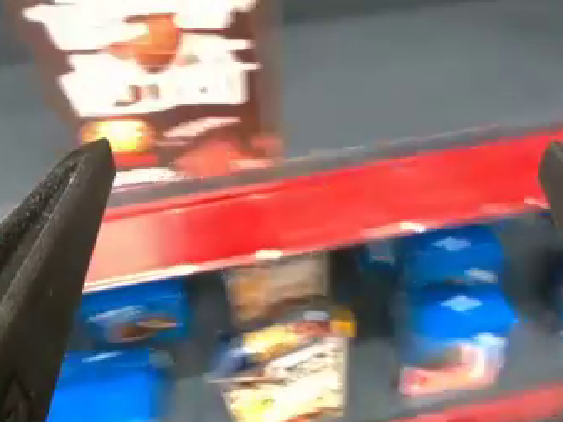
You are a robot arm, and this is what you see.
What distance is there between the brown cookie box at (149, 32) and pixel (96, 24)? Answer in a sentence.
My estimate is 2.0 centimeters.

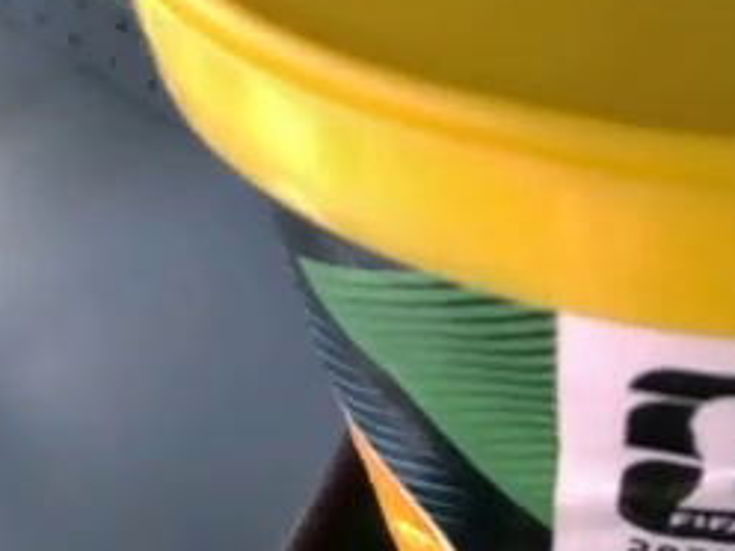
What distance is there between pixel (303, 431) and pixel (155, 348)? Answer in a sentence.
My estimate is 6.6 centimeters.

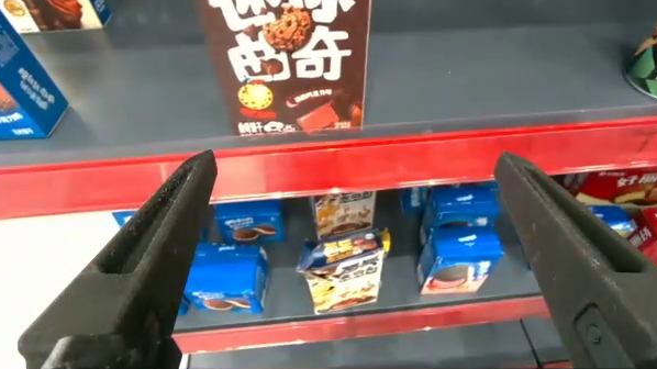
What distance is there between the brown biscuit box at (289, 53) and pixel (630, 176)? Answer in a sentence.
My estimate is 68.2 centimeters.

